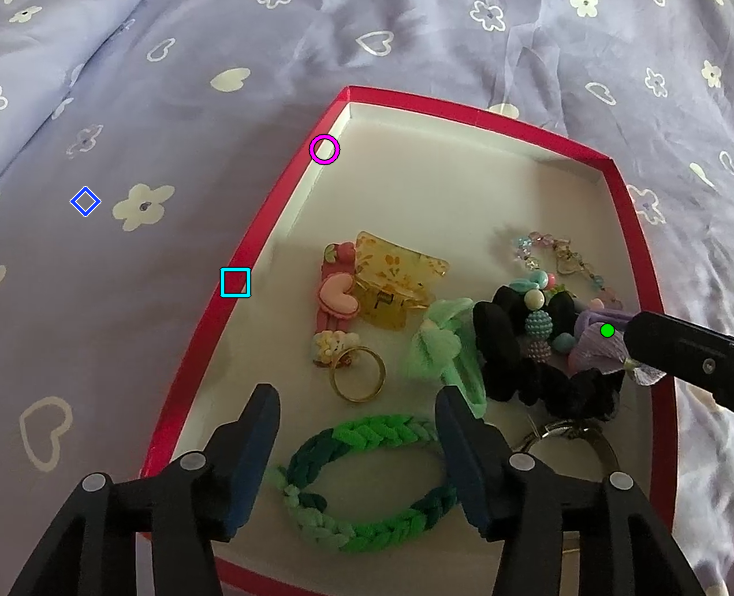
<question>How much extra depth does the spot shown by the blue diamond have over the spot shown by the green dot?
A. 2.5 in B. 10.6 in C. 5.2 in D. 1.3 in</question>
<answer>A</answer>
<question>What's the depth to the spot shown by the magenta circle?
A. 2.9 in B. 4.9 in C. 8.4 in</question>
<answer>C</answer>
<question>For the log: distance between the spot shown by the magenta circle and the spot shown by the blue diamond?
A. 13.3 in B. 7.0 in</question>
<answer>B</answer>
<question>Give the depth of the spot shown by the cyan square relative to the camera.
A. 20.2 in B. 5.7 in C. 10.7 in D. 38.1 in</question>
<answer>B</answer>
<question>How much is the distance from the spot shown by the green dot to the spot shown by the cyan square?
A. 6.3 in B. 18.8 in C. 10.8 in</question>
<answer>A</answer>
